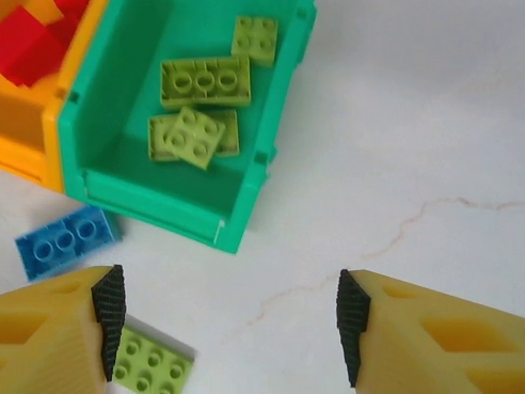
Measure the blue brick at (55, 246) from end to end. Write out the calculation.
Physical size ≈ 6.7 cm
Edge pixels: (22, 261), (116, 219)
Size in pixels = √((116 − 22)² + (261 − 219)²) = 103 px
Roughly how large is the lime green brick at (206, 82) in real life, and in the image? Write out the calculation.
Physical size ≈ 6.3 cm
Edge pixels: (162, 84), (250, 81)
Size in pixels = √((250 − 162)² + (84 − 81)²) = 88 px
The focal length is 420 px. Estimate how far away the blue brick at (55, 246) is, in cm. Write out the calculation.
Distance = focal length × physical size ÷ size in pixels = 420 × 6.7 ÷ 103 = 27.3 cm
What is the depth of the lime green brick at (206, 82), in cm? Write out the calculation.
Distance = focal length × physical size ÷ size in pixels = 420 × 6.3 ÷ 88 = 30.1 cm
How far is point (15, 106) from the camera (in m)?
0.324
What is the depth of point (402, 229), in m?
0.288
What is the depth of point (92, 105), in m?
0.253
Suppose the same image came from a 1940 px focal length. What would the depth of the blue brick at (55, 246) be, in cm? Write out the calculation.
Distance = focal length × physical size ÷ size in pixels = 1940 × 6.7 ÷ 103 = 126.2 cm
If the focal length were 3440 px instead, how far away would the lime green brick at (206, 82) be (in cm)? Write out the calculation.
Distance = focal length × physical size ÷ size in pixels = 3440 × 6.3 ÷ 88 = 246.3 cm
